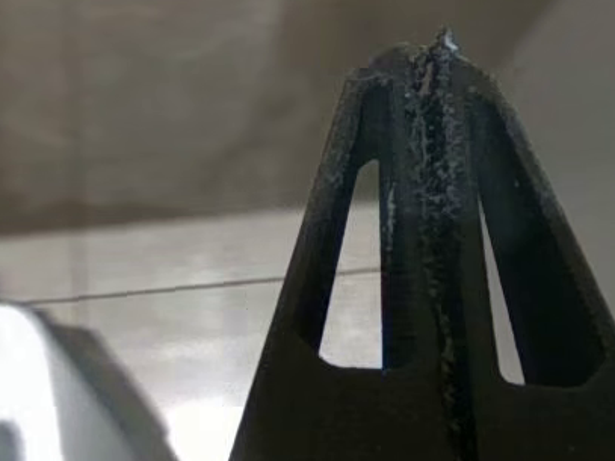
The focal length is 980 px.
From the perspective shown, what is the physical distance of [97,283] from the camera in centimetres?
103.8

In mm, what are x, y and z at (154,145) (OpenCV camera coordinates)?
(-168, -97, 1078)

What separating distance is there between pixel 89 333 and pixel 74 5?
1.244 feet

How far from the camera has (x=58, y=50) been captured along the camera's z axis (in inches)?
43.37

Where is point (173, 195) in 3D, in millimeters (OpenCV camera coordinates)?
(-145, -42, 1065)

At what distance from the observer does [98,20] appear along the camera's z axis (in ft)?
3.651

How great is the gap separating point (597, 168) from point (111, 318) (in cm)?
68.0

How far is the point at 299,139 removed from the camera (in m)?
1.083

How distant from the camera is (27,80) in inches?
43.01

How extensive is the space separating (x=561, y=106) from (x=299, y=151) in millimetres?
601

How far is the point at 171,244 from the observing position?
1051mm

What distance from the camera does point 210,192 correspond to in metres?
1.067

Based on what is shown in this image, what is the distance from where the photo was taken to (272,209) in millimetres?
1062

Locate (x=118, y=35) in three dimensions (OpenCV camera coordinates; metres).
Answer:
(-0.217, -0.227, 1.110)

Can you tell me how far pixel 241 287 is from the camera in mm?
1043
